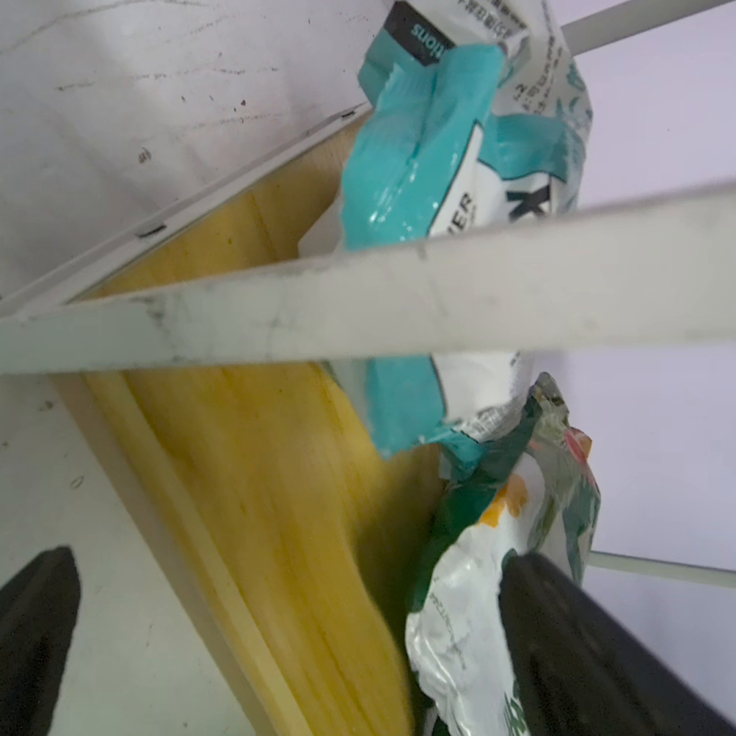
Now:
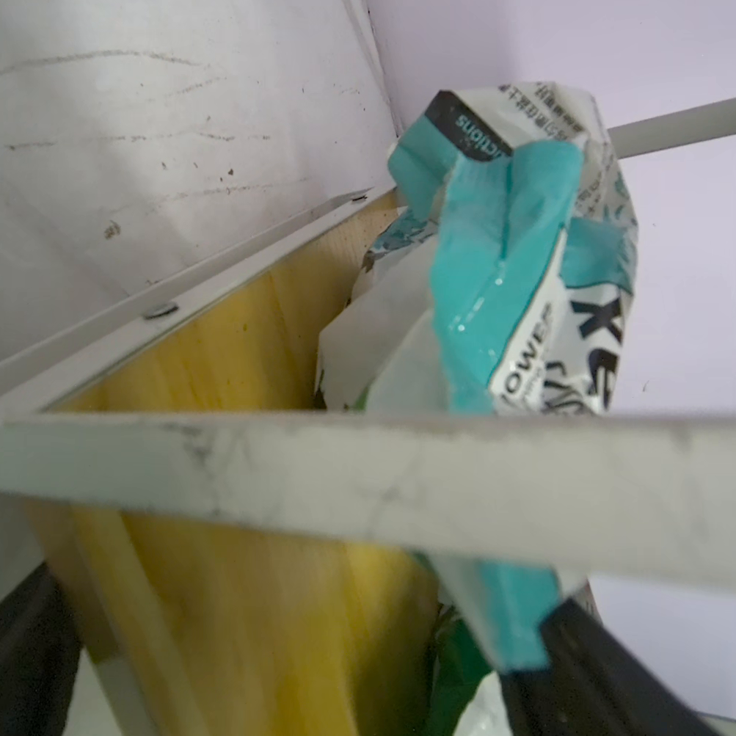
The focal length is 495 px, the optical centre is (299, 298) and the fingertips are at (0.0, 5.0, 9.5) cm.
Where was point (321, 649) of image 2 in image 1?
[320, 506]
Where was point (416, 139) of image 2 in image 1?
[379, 52]
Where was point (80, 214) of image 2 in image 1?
[117, 143]
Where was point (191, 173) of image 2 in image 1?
[208, 105]
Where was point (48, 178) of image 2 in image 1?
[90, 113]
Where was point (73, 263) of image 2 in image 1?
[114, 182]
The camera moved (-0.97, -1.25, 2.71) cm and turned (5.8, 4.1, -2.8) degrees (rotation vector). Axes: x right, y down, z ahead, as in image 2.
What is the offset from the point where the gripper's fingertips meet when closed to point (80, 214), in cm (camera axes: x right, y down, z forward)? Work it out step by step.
Match in image 1: (117, 143)
Lens distortion: small, but non-square pixels can throw off triangulation
Depth ≈ 12.6 cm
Right of the camera = (x - centre x) · depth / focal length = (80 - 299) · 12.6 / 495 = -5.6 cm
Down from the camera = (y - centre y) · depth / focal length = (214 - 298) · 12.6 / 495 = -2.1 cm
From the fingertips = (right, down, depth) - fingertips = (-5.6, -2.1, 12.6) - (0.0, 5.0, 9.5) = (-5.6, -7.1, 3.1) cm
Between the fingers? no
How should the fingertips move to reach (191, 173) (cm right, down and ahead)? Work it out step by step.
Match in image 1: (208, 105)
Lens distortion: small, but non-square pixels can throw off triangulation
Depth ≈ 16.6 cm
Right of the camera ≈ -3.6 cm
Down from the camera ≈ -3.9 cm
From the fingertips = (right, down, depth) - fingertips = (-3.6, -3.9, 16.6) - (0.0, 5.0, 9.5) = (-3.6, -8.9, 7.1) cm
Between the fingers? no
